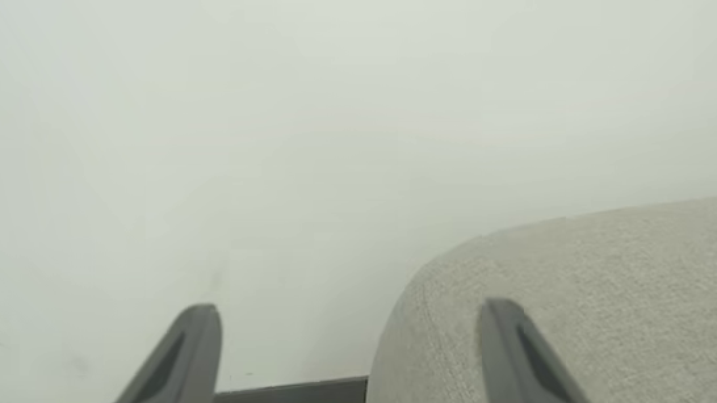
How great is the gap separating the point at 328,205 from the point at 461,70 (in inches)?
7.26

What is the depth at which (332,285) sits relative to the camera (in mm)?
728

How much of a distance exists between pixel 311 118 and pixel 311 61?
0.054 m

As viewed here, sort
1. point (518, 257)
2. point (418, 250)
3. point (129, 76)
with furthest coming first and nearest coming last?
point (418, 250), point (129, 76), point (518, 257)

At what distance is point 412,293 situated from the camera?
413mm

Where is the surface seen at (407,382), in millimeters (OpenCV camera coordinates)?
(28, 102, 359)

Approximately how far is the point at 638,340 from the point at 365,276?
0.452m

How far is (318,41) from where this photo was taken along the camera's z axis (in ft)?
2.043

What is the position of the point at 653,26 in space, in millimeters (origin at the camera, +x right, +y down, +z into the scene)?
(274, -160, 657)

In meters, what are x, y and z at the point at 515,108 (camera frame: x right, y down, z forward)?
(0.153, -0.089, 0.674)

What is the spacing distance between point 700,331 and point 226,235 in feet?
1.612

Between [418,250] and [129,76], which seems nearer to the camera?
[129,76]

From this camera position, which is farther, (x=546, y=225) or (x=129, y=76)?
(x=129, y=76)

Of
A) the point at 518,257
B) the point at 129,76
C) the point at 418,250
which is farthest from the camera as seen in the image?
the point at 418,250

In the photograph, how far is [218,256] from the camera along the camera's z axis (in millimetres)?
696

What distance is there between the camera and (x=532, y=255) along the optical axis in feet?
1.273

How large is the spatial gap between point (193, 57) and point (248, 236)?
190mm

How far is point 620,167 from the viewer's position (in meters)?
0.715

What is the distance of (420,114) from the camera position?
66.3cm

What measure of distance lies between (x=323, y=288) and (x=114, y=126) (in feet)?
0.911

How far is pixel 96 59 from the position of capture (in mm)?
602

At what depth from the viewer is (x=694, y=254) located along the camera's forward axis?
358 millimetres
